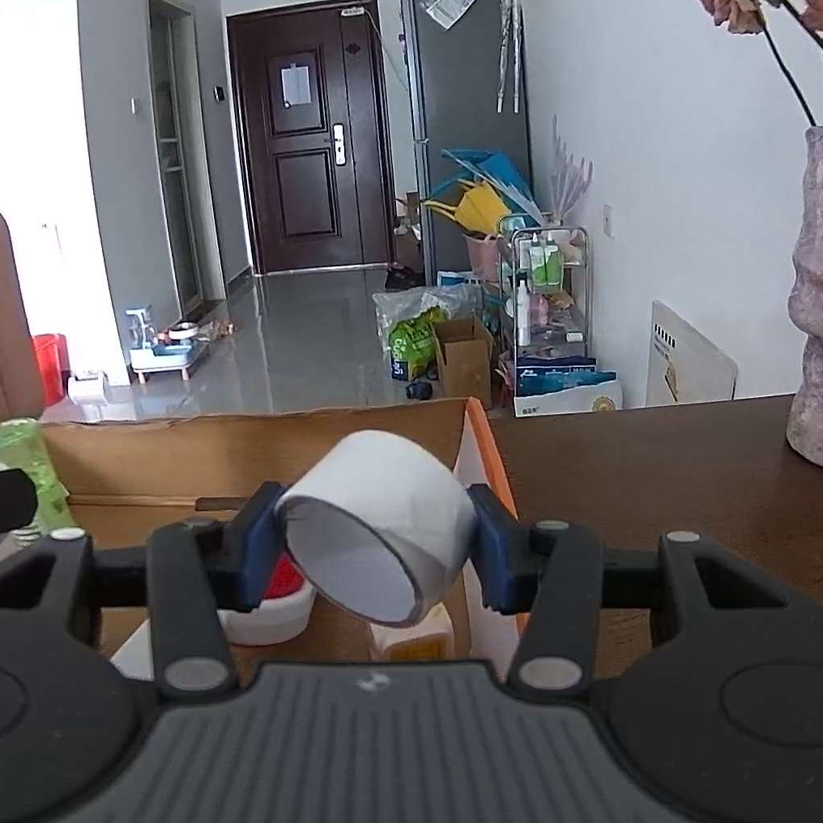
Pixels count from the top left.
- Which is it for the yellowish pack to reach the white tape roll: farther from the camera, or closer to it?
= closer
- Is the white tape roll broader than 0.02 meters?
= Yes
